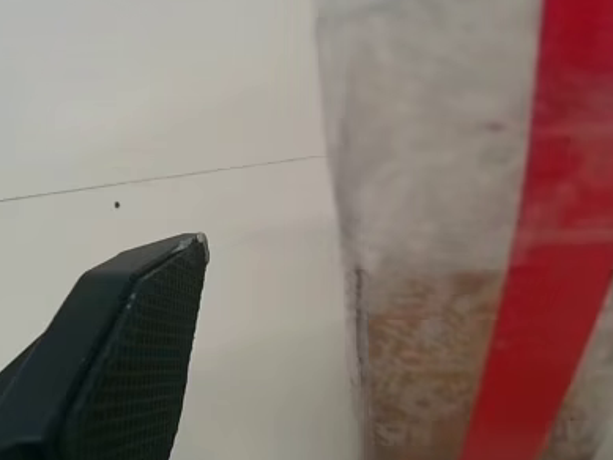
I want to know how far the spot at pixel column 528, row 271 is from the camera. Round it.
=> 7 cm.
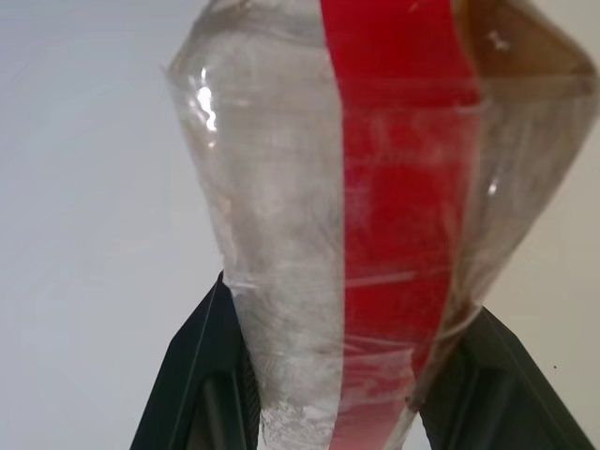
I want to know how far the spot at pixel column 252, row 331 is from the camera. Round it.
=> 6 cm.
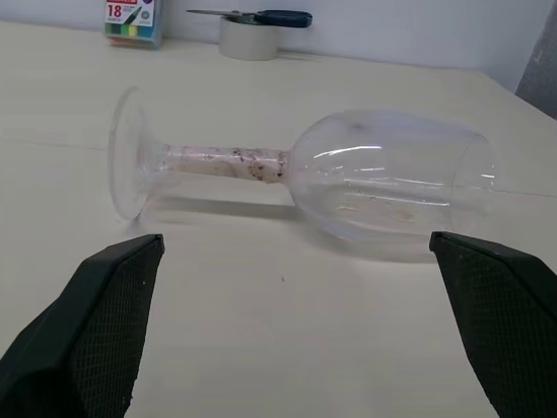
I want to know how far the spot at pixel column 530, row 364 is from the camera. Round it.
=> 7 cm.
